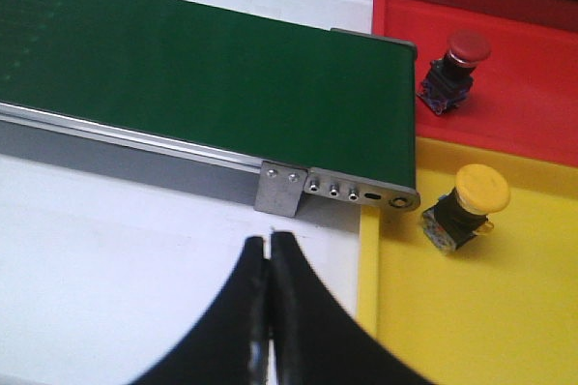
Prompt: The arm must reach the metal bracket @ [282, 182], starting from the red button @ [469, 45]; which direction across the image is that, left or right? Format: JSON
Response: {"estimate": "left"}

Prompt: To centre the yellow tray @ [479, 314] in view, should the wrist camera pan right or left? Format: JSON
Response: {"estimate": "right"}

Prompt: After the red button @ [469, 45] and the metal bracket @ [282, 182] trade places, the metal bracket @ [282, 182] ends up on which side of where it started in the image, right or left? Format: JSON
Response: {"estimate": "right"}

